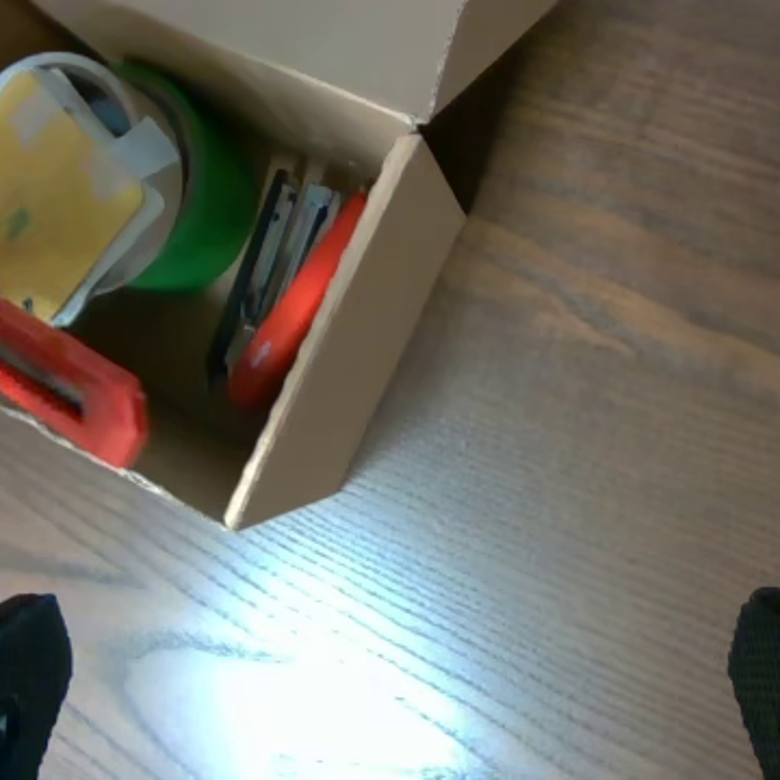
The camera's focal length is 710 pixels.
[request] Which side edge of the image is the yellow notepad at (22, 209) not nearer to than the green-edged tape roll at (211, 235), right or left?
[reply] Right
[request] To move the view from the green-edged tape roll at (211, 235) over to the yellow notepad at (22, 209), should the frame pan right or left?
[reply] Left
